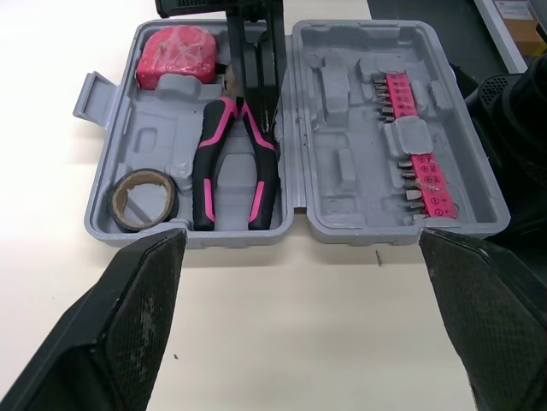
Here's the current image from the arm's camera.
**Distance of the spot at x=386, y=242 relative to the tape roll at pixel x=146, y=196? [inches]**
6.0 inches.

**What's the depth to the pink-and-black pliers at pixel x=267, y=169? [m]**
0.209 metres.

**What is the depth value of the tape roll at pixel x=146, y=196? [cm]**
20.9 centimetres.

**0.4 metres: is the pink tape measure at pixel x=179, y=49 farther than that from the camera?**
No.

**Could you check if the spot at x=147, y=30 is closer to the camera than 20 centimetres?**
No.

